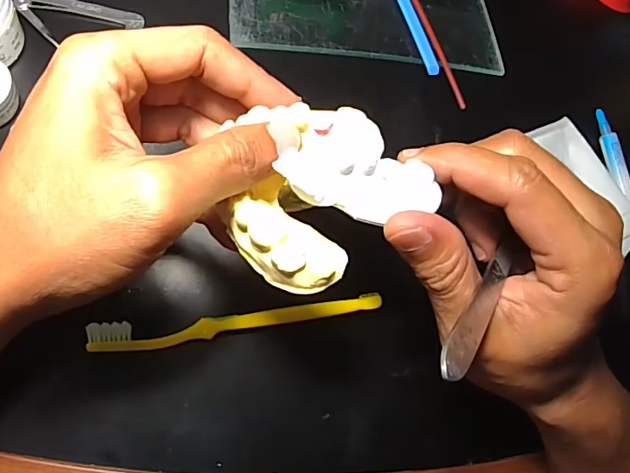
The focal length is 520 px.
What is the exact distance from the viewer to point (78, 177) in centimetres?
13.9

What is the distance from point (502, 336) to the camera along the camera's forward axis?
0.19 metres

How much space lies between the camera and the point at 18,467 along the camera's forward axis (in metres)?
0.21

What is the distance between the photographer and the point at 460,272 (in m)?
0.18

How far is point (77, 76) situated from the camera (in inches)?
5.74

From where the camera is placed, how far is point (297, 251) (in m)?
0.17

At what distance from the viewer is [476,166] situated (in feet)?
0.57

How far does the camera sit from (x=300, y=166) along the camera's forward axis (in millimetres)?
177

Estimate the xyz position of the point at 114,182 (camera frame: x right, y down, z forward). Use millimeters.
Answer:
(-57, -15, 140)

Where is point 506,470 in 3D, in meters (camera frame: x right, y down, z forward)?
(0.126, 0.145, 0.290)

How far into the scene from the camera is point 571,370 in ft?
0.66

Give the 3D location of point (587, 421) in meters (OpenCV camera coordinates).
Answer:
(0.135, 0.089, 0.217)
